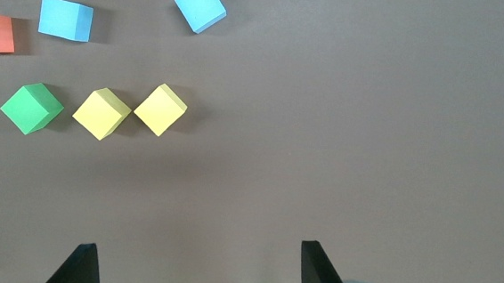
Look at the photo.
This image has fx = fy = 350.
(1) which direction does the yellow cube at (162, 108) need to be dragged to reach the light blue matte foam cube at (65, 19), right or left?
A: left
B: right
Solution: A: left
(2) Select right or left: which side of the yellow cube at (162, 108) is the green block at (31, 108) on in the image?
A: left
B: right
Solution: A: left
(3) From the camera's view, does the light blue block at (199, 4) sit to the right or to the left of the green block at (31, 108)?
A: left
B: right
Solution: B: right
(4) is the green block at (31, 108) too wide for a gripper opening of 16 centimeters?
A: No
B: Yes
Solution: A: No
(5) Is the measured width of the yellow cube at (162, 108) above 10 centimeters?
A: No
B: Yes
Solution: A: No
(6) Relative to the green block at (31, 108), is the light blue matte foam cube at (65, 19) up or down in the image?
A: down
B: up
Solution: B: up
